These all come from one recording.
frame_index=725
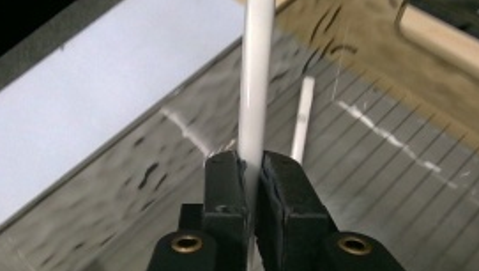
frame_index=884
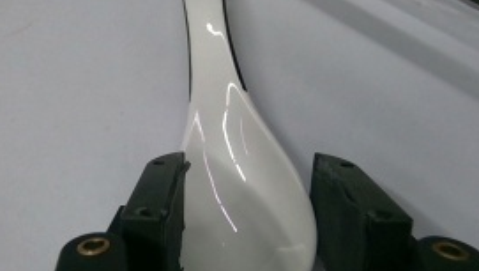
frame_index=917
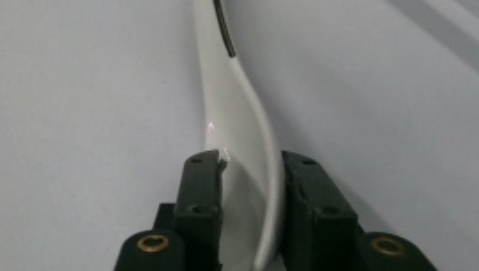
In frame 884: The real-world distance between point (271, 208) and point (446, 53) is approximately 0.085 m.
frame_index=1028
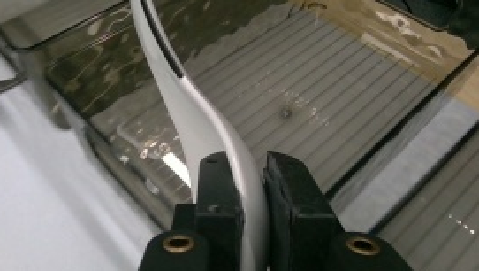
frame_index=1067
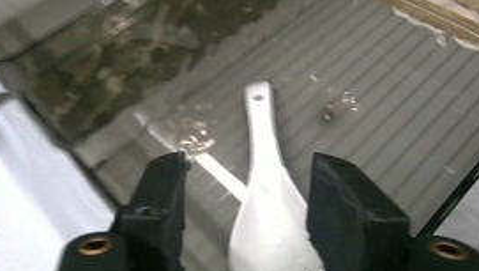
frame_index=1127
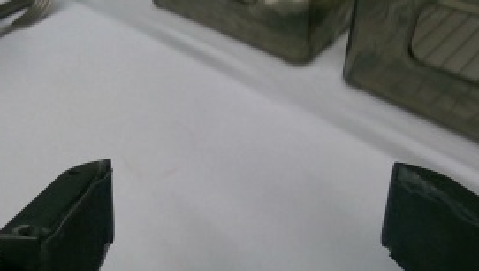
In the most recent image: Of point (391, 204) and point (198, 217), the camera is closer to point (391, 204).
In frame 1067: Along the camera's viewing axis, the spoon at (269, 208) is 0.187 m out.
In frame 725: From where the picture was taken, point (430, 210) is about 0.216 m away.
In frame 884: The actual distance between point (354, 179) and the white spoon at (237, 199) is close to 0.027 m.
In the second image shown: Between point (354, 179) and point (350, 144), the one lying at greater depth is point (350, 144).
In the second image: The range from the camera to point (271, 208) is 0.090 m.
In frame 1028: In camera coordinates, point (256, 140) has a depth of 0.273 m.
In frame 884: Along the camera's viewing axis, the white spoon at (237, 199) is 0.093 m out.
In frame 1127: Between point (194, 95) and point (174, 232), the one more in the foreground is point (174, 232).
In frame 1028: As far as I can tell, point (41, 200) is 0.236 m from the camera.
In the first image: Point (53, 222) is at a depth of 0.168 m.
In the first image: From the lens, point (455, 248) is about 0.205 m away.
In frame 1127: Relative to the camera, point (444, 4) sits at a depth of 0.166 m.
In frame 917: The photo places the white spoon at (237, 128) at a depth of 0.096 m.
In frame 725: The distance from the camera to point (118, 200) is 0.199 m.
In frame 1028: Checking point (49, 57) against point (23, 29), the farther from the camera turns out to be point (23, 29).
